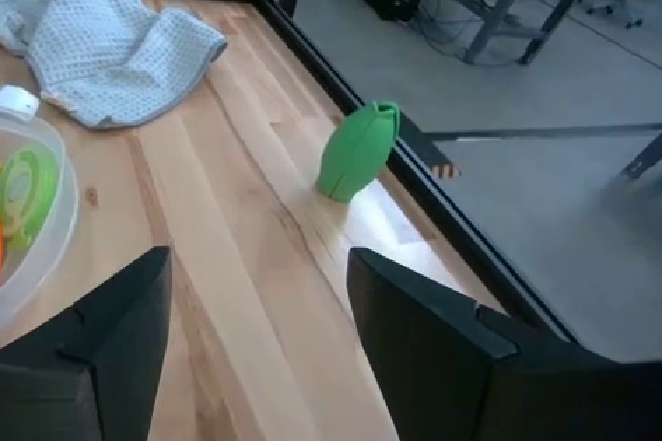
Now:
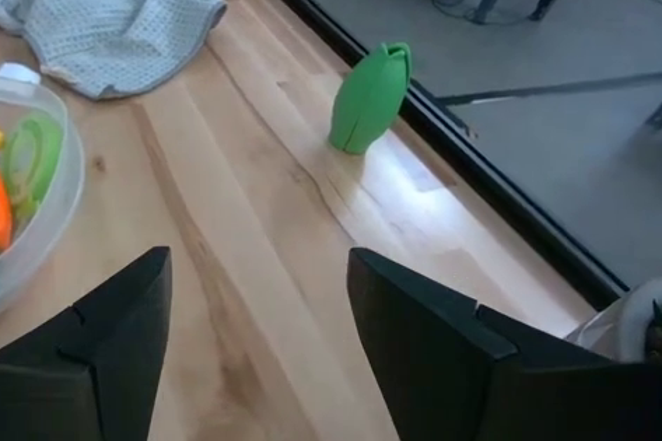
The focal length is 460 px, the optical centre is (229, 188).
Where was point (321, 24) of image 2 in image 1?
[316, 66]
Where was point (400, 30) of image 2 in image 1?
[392, 63]
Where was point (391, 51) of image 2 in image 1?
[381, 108]
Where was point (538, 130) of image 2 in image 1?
[519, 172]
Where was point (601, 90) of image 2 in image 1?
[581, 137]
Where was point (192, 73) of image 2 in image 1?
[188, 106]
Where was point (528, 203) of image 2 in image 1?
[501, 262]
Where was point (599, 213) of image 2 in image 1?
[573, 257]
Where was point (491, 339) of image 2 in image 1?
on the gripper
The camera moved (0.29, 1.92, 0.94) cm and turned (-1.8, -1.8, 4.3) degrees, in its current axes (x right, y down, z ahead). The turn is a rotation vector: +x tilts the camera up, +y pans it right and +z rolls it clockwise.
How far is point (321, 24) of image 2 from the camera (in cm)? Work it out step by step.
In image 1: (316, 66)
Lens distortion: small
Corrected for the turn = (316, 66) rotated by (1.8, 1.8, -4.3) degrees = (322, 43)
Shift in y = 43 − 24 = 19 px
Pixels from centre = 43 − 188 = -145 px
Depth = (focal length × move down − pixels from centre × move ahead) / shift = (460 × 1.92 − (-145) × 0.94) / 19 = (883.2 − (-136.3)) / 19 = 1019.5 / 19 = 53.7 cm
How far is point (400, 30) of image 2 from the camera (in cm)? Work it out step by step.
In image 1: (392, 63)
Lens distortion: small
Corrected for the turn = (392, 63) rotated by (1.8, 1.8, -4.3) degrees = (399, 33)
Shift in y = 33 − 30 = 3 px, too small to triangulate
Estimated depth ≈ 282.6 cm
